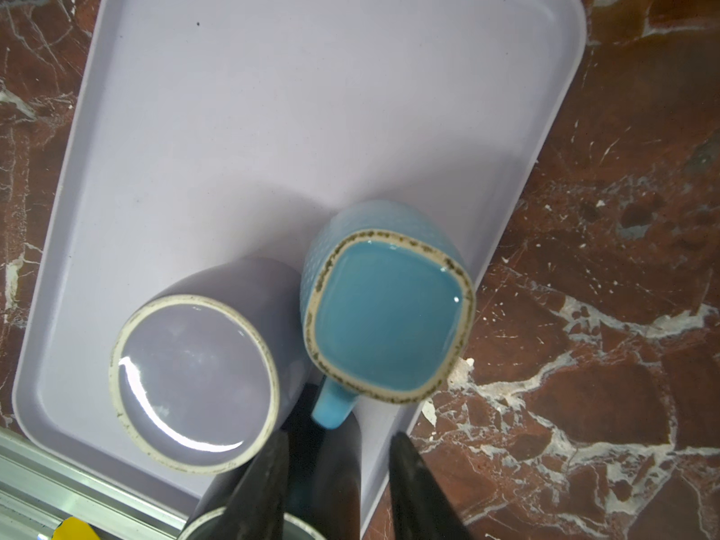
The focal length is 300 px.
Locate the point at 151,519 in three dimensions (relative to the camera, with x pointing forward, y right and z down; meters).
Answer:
(0.225, -0.165, 0.185)

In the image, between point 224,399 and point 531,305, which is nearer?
point 224,399

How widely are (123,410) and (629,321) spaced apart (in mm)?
282

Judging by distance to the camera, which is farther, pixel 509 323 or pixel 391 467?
pixel 509 323

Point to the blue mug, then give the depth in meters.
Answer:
(385, 317), 0.095 meters

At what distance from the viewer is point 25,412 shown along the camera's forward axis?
0.675 ft

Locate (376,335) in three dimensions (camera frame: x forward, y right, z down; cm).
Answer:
(9.6, 0.5, 1.9)

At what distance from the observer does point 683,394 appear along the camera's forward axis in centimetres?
21.0

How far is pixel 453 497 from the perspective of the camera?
220mm

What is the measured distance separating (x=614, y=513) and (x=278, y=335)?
0.260 m

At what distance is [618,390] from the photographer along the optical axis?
21.0 cm

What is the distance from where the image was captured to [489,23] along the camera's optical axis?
0.183m

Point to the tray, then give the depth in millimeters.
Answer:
(287, 117), 189 millimeters

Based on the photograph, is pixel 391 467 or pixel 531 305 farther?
pixel 531 305

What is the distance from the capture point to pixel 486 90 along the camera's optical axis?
187 mm

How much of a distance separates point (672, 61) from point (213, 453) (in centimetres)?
30.6

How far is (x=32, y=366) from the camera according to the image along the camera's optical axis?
0.668 ft

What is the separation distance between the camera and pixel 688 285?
202 millimetres

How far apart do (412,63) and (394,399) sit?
0.583 feet
